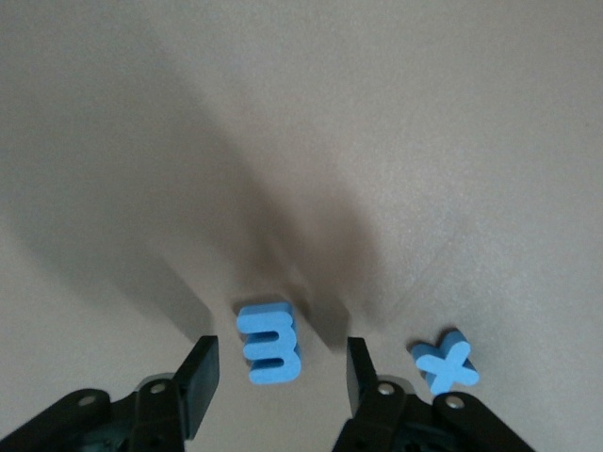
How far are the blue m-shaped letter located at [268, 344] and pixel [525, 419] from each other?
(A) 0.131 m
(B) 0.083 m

(A)

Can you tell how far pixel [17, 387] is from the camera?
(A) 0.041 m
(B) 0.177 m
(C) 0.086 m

(B)

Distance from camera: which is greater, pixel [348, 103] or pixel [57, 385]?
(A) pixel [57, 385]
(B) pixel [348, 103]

(A)

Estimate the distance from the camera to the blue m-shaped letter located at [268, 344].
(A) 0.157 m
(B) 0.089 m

(A)

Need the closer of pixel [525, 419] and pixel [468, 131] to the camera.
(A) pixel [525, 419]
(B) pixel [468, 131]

(B)

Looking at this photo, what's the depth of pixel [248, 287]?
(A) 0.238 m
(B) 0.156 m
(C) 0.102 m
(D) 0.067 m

(B)

